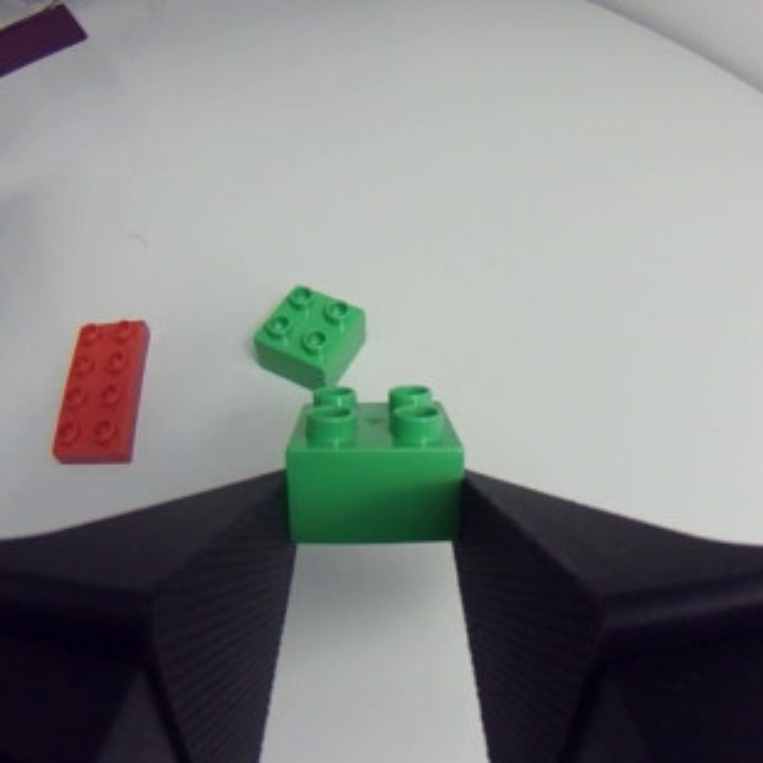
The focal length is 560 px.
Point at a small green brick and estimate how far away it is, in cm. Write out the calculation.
Location: (374, 458)
Endpoints: (287, 464), (462, 464)
Size in the image = 462 − 287 = 175 px
Physical size ≈ 3.1 cm
Depth = focal length × physical size ÷ size in the image = 560 × 3.1 ÷ 175 = 9.9 cm
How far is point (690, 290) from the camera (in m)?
0.249
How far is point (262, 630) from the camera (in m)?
0.075
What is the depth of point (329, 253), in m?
0.262
